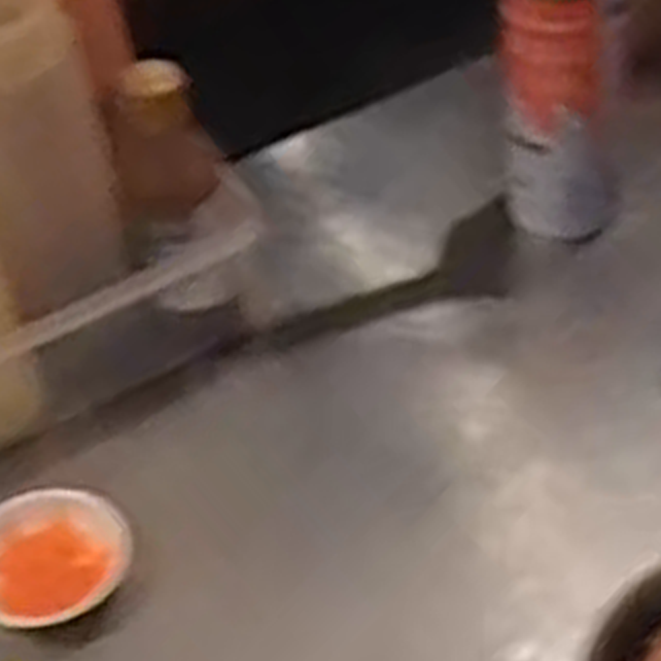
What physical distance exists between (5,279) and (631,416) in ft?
1.015

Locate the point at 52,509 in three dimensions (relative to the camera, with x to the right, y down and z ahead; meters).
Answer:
(-0.131, 0.085, 0.704)

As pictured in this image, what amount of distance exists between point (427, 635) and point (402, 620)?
1.4 centimetres

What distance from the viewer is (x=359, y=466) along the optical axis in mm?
716

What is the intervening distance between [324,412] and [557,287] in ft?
0.550

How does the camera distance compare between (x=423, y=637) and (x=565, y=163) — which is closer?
(x=423, y=637)

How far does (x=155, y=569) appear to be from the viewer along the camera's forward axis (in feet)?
2.335

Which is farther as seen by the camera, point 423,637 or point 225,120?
point 225,120

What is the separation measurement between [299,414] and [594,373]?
0.148 metres

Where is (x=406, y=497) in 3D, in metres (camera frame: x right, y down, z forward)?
(0.036, 0.079, 0.698)

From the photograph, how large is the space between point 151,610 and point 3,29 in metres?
0.270

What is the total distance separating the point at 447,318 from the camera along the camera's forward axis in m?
0.824

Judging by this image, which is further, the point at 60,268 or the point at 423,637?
the point at 60,268

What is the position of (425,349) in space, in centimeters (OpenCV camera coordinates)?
(5.0, 1.0, 78.7)

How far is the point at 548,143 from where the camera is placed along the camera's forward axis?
77.7 cm

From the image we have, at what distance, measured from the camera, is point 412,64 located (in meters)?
1.317

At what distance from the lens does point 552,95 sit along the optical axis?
2.481ft

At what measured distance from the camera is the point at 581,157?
77.3 centimetres

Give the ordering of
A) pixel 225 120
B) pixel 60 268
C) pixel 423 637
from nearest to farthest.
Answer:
pixel 423 637, pixel 60 268, pixel 225 120

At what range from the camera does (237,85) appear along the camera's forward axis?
143.4 centimetres

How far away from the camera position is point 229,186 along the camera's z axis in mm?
780

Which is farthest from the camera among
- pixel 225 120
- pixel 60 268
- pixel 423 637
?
pixel 225 120

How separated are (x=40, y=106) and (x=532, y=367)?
26.2 centimetres
